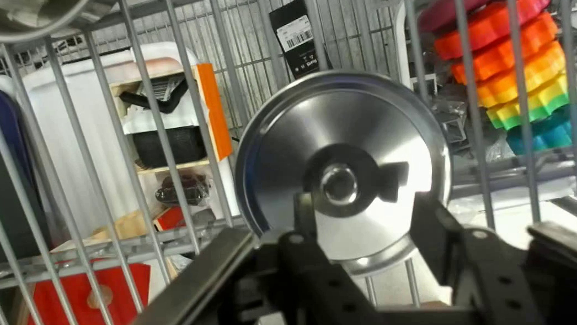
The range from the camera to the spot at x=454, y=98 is 60.8 cm.
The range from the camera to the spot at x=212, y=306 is 10.3 cm.
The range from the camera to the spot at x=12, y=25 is 18.5 cm.
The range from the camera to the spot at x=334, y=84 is 19.5 cm.
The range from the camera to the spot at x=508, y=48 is 49.6 cm.
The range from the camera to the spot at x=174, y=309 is 9.5 cm.
